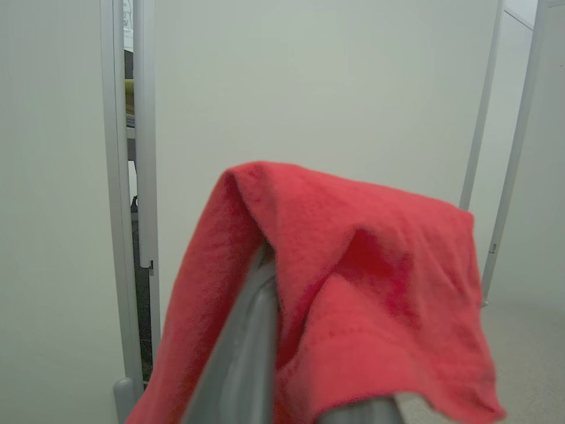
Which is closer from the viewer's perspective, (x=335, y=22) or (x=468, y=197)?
(x=335, y=22)

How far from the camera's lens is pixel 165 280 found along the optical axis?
0.619 metres

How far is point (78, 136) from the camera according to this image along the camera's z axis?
48.1cm

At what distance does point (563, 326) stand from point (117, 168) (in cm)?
108.4

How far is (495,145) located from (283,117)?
30.62 inches

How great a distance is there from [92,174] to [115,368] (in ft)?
1.366

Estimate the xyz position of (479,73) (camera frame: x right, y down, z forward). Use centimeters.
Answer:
(61.6, -43.4, 85.2)

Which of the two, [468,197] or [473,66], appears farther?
[468,197]

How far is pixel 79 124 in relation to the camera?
0.476m

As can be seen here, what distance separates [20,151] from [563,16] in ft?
4.267

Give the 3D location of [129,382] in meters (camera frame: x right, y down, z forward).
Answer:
(-0.340, 0.378, 0.642)

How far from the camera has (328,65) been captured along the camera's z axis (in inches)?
24.53

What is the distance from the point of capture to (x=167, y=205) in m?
0.576

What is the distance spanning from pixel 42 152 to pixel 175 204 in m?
0.221

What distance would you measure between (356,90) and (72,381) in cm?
87.8

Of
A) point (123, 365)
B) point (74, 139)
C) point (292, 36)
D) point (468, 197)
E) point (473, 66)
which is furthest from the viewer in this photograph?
point (468, 197)

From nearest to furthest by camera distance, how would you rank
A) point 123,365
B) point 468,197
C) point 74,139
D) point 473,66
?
point 74,139
point 123,365
point 473,66
point 468,197

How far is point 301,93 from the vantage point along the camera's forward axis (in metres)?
0.619

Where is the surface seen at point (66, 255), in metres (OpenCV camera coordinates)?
(-0.384, 0.077, 0.520)

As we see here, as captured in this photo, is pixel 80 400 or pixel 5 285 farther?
pixel 80 400

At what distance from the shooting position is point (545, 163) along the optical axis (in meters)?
0.798

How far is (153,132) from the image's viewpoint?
52.5 centimetres

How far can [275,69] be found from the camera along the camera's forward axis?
578 millimetres
